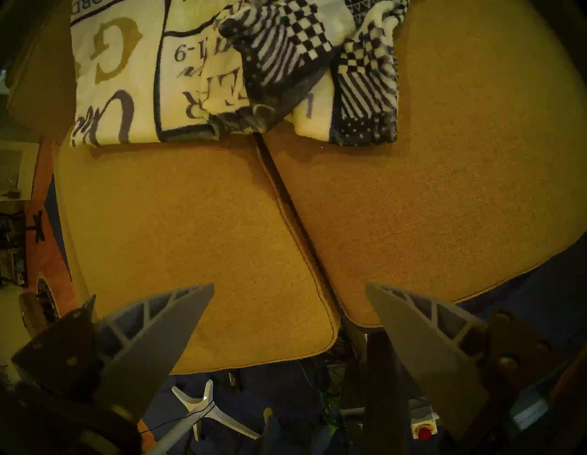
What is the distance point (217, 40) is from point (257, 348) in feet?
1.476

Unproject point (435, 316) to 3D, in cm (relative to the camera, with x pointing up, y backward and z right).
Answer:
(-3.1, -7.0, 5.0)

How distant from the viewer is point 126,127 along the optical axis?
1.055 feet

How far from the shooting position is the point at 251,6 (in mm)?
159

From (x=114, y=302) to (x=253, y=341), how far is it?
0.319m

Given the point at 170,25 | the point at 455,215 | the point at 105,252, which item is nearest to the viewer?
the point at 455,215

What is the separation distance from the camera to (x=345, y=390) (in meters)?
0.695

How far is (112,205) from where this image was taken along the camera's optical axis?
1.284 feet

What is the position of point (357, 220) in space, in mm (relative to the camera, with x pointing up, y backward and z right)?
(6, -273, 83)

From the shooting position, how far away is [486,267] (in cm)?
23.6

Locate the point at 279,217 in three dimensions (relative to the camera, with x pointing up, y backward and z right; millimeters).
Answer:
(12, -330, -14)

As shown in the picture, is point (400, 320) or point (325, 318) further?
point (325, 318)

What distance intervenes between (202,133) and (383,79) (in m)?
0.241

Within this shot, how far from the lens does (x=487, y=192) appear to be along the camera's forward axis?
21.6cm

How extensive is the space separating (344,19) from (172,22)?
0.283 metres

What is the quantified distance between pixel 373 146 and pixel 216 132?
0.210 metres

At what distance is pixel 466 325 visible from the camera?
0.060 meters

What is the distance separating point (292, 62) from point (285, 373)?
1.190m

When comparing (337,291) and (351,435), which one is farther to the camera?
(351,435)

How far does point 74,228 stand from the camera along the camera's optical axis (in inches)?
18.26

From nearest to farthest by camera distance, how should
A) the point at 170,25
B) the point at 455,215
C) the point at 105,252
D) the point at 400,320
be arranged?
the point at 400,320
the point at 455,215
the point at 170,25
the point at 105,252

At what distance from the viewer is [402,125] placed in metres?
0.234
